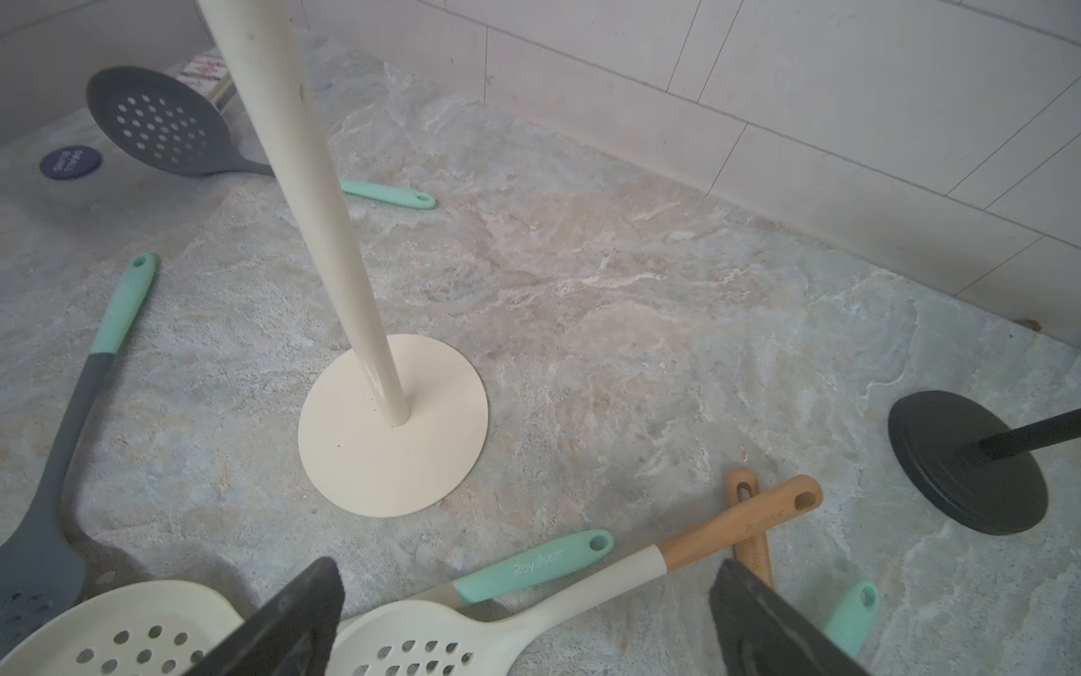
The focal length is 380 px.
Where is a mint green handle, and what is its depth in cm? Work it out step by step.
Location: (137, 278)
Edges: (102, 353), (148, 252)
Span in the image = √((148 - 102)² + (353 - 252)²) = 111 px
Physical span ≈ 9.9 cm
Distance = focal length × physical span / span in the image = 380 × 9.9 / 111 = 33.9 cm
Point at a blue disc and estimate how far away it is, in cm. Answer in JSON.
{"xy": [76, 167], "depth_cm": 40.1}
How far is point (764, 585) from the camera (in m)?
0.08
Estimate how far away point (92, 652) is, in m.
0.20
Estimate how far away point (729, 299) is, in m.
0.40
